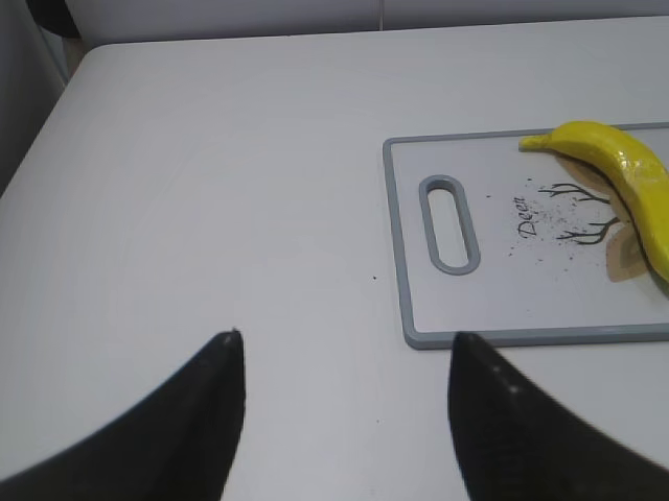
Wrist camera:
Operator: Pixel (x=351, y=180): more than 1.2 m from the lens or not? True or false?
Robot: False.
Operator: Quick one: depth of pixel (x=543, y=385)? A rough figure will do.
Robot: 35 cm.
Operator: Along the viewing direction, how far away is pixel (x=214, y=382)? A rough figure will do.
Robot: 10 cm.
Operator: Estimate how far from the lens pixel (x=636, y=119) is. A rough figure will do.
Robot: 52 cm.
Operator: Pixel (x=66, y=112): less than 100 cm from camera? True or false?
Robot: True.
